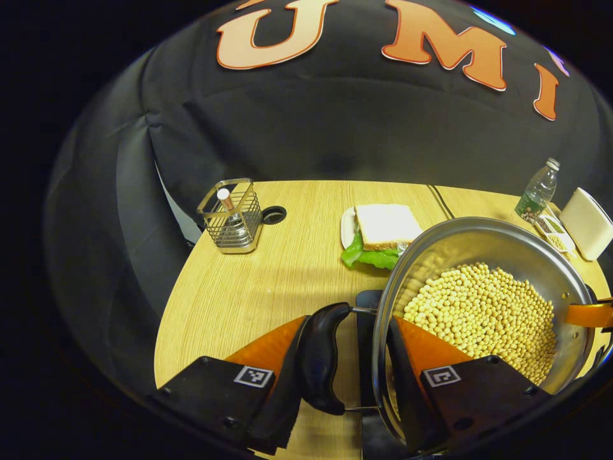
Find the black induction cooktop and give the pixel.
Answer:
[367, 300]

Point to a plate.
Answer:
(348,229)

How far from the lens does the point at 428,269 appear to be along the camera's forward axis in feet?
0.527

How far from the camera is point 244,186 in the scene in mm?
582

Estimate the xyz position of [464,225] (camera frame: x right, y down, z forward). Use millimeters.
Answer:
(139, -5, 142)

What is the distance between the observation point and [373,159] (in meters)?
0.503

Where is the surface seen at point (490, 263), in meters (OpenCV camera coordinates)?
(0.198, 0.042, 0.153)

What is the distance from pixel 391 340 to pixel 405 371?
0.108 ft

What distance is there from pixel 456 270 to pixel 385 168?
0.434 metres

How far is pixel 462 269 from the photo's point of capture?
0.529ft

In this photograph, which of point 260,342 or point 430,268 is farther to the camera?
point 430,268

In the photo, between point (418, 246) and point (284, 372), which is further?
point (418, 246)

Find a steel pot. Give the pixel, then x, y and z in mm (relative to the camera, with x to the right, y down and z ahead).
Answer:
(449, 246), at (127, 17, 151)

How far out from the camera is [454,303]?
14.2 cm

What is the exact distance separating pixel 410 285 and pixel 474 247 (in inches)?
3.27

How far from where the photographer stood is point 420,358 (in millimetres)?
67

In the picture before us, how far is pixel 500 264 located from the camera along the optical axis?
146 millimetres

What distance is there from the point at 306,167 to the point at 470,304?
54.0 cm

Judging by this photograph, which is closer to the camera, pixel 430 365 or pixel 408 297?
pixel 430 365

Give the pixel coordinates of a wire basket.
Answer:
(228, 214)

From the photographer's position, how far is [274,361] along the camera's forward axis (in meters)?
0.083
